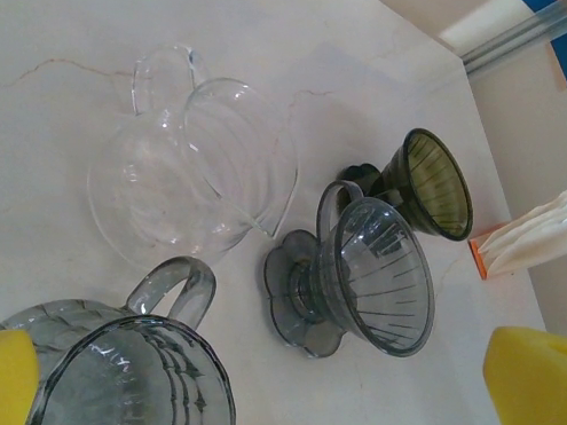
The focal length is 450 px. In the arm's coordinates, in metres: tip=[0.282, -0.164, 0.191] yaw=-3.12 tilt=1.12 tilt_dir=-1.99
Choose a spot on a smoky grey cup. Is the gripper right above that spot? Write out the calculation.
Smoky grey cup: pixel (132, 391)
Spot straight below the gripper: (17, 395)
Offset right in the image ~ 0.053 m
Offset up in the image ~ 0.003 m
Image right, in the arm's axes = (cos(yaw), sin(yaw)) = (cos(-3.12), sin(-3.12)) = (-1.000, -0.022)
Image up, in the arm's axes = (-sin(yaw), cos(yaw)) = (0.022, -1.000)
Move = offset right * image right + offset up * image up = 0.053 * (-1.000, -0.022) + 0.003 * (0.022, -1.000) = (-0.053, -0.004) m
New position = tip + move = (0.282, -0.164) + (-0.053, -0.004) = (0.229, -0.168) m
Length of the move = sqrt((-0.053)**2 + (-0.004)**2) = 0.053 m
Lined up (within 0.02 m)? 0.053 >= 0.02, so no
